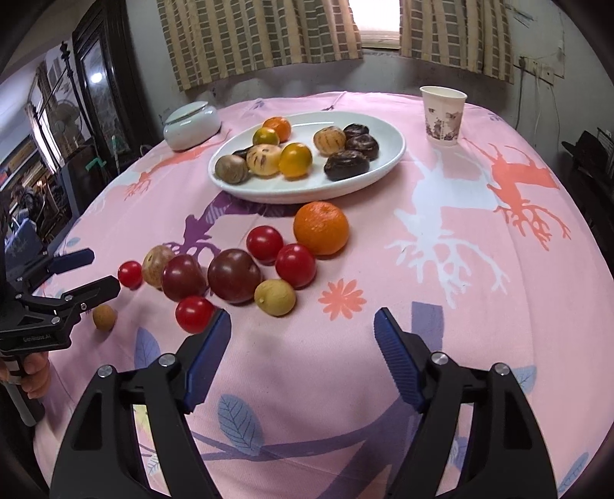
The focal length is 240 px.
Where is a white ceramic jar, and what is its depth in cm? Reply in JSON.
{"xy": [195, 122], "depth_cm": 40.5}
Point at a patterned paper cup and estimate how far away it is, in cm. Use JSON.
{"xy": [444, 104], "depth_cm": 23.2}
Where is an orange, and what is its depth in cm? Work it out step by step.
Pixel: (321, 226)
Opposite edges: (293, 228), (349, 228)
Size in the image = 349 - 293 = 56 px
Actual size ≈ 4.3 cm
Depth = focal length · actual size / size in the image = 240 · 4.3 / 56 = 18.4 cm
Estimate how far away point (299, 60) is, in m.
0.644
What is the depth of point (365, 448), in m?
0.094
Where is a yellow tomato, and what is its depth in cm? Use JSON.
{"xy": [295, 163], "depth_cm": 24.3}
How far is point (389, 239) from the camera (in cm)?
18.9
